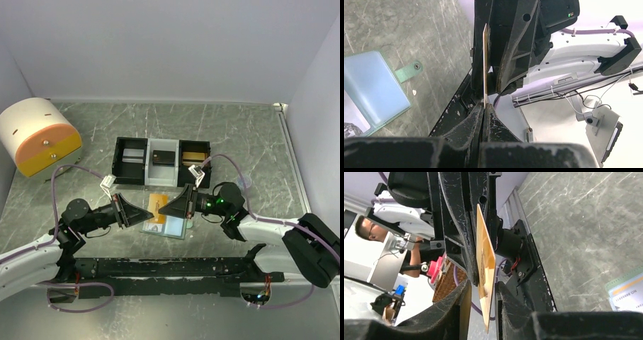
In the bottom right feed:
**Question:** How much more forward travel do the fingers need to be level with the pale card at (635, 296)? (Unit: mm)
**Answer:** 26 millimetres.

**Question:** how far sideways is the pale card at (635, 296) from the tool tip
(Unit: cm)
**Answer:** 15.7 centimetres right.

